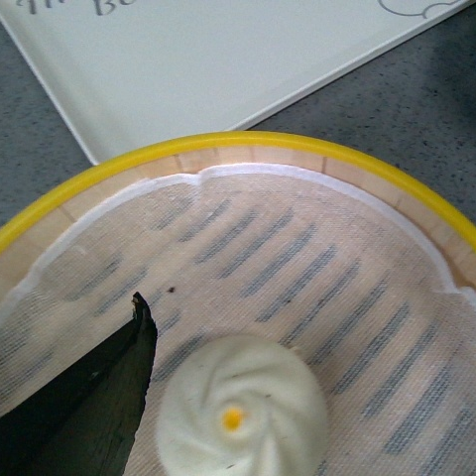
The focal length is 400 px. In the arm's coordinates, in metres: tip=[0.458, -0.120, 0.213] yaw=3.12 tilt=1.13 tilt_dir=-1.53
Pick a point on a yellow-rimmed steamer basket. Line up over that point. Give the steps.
Yellow-rimmed steamer basket: at (265, 235)
Spot straight below the gripper: (316, 374)
Gap right in the picture: about -0.021 m
Gap up in the picture: about 0.069 m
Picture right, in the arm's axes = (cos(yaw), sin(yaw)) = (cos(3.12), sin(3.12)) = (-1.000, 0.022)
Picture up, in the arm's axes = (-sin(yaw), cos(yaw)) = (-0.022, -1.000)
Move = gap right * picture right + gap up * picture up = -0.021 * (-1.000, 0.022) + 0.069 * (-0.022, -1.000) = (0.019, -0.069) m
Target = tip + move = (0.458, -0.120) + (0.019, -0.069) = (0.477, -0.189) m
Length of the move = sqrt(0.019^2 + (-0.069)^2) = 0.072 m
Lined up to begin with (within 0.02 m)? 0.072 >= 0.02, so no
